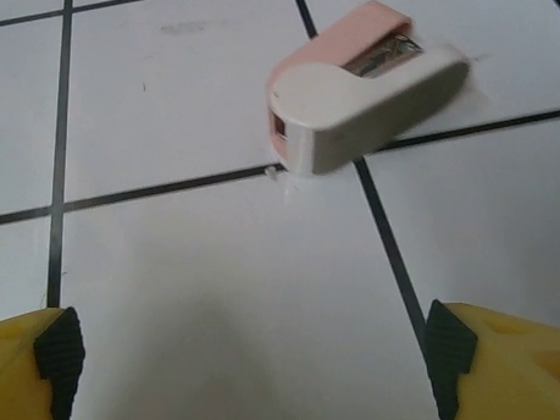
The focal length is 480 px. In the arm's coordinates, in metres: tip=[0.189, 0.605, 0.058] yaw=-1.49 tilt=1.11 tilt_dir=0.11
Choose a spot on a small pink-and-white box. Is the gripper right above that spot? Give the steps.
Small pink-and-white box: pixel (366, 95)
Spot straight below the gripper: (261, 379)
Error right in the image ~ 0.034 m
Error up in the image ~ 0.070 m
Image right, in the arm's axes = (cos(yaw), sin(yaw)) = (cos(-1.49), sin(-1.49)) = (0.081, -0.997)
Image up, in the arm's axes = (-sin(yaw), cos(yaw)) = (0.997, 0.081)
Move = error right * image right + error up * image up = 0.034 * (0.081, -0.997) + 0.070 * (0.997, 0.081) = (0.073, -0.028) m
New position = tip + move = (0.189, 0.605) + (0.073, -0.028) = (0.262, 0.577) m
Length of the move = sqrt(0.073**2 + (-0.028)**2) = 0.078 m
Lined up (within 0.02 m)? 0.078 >= 0.02, so no
